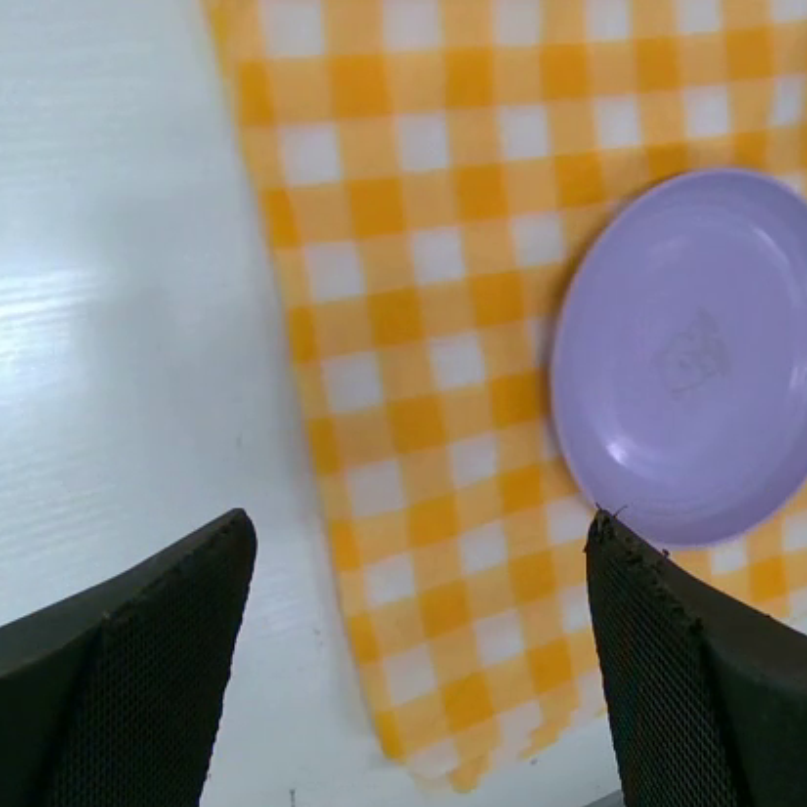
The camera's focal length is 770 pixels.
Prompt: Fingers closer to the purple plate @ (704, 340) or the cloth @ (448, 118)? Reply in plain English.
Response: The cloth is closer.

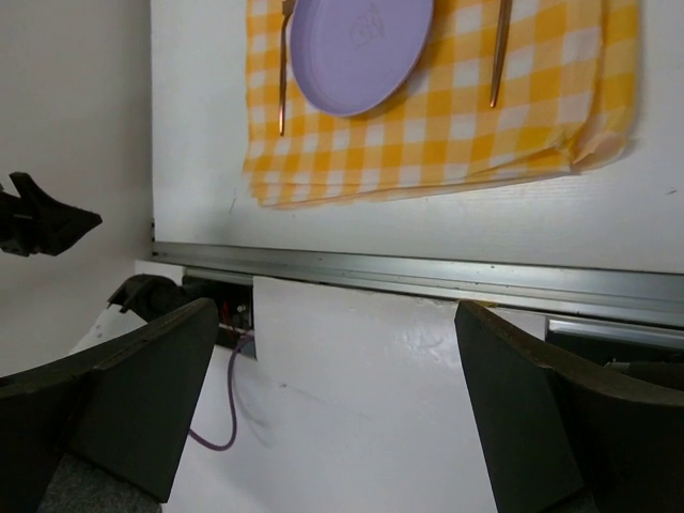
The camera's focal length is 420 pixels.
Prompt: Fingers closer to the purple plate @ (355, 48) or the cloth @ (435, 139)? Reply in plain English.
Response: The cloth is closer.

